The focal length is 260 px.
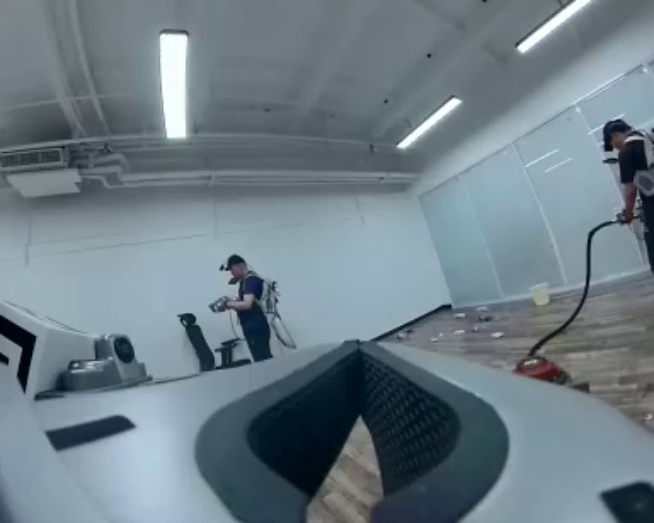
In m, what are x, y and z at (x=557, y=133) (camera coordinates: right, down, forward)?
(3.099, -1.652, 2.377)

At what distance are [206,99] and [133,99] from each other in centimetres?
96.3

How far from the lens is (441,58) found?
8.622 feet

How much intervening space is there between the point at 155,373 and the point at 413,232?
468.4 centimetres

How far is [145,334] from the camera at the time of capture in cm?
288.0

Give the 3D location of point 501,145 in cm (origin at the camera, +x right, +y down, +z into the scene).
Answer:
(268.1, -174.3, 315.6)

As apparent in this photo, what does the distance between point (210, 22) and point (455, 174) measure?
4.25 metres

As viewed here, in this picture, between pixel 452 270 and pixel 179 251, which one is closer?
pixel 179 251

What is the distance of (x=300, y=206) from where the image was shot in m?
4.05

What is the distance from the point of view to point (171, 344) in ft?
9.77

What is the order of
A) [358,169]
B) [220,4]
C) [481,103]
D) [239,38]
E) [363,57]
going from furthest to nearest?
[358,169]
[481,103]
[363,57]
[239,38]
[220,4]

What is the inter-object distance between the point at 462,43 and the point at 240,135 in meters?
3.07

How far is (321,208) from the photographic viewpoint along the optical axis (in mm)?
4195

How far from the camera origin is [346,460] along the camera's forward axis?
140.5cm

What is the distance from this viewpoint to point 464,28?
218.1cm

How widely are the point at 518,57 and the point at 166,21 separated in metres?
4.58

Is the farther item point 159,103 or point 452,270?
point 452,270

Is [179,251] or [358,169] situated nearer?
[179,251]

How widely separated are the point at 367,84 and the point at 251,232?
2781mm

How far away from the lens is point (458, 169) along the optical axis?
155.27 inches

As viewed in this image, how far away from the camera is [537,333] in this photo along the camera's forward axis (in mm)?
2100

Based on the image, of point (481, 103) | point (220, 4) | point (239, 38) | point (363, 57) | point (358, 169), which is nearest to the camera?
point (220, 4)

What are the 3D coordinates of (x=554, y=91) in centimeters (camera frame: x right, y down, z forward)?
(306.3, -224.6, 220.8)
